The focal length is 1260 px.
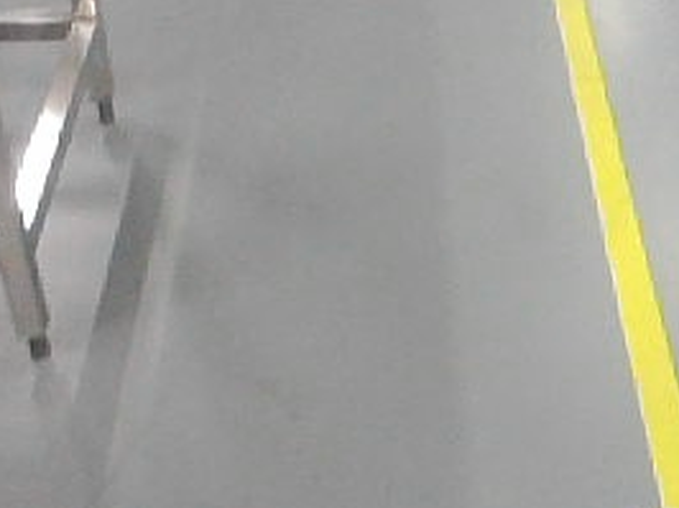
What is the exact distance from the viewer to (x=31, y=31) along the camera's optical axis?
1.987 m

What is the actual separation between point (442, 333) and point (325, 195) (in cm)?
35.2

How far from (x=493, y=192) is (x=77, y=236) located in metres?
0.621

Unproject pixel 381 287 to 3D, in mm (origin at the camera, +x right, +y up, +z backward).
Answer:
(58, -46, -1743)

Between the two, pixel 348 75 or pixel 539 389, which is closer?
pixel 539 389

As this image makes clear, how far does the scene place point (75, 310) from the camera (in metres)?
1.730

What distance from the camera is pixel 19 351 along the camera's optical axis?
5.476ft

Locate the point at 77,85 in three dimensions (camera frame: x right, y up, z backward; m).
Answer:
(-0.380, 0.244, -1.852)

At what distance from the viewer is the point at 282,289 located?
5.731 ft

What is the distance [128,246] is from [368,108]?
495 mm

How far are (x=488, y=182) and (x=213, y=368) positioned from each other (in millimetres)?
554

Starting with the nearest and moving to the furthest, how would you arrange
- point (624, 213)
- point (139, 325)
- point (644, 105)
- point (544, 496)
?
point (544, 496)
point (139, 325)
point (624, 213)
point (644, 105)

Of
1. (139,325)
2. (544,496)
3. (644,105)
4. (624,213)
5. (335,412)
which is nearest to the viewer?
(544,496)

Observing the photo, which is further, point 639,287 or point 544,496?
point 639,287

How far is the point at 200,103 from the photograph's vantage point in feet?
6.978

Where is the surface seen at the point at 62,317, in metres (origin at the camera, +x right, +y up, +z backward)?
(-0.375, -0.087, -1.717)

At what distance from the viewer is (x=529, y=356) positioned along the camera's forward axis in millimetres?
1624

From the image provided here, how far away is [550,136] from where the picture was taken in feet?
6.600

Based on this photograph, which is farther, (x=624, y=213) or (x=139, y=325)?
(x=624, y=213)

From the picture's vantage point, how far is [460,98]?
6.927 ft

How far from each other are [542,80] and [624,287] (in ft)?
1.787

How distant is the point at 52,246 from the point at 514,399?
71.8 centimetres

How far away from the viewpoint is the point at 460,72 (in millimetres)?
2170
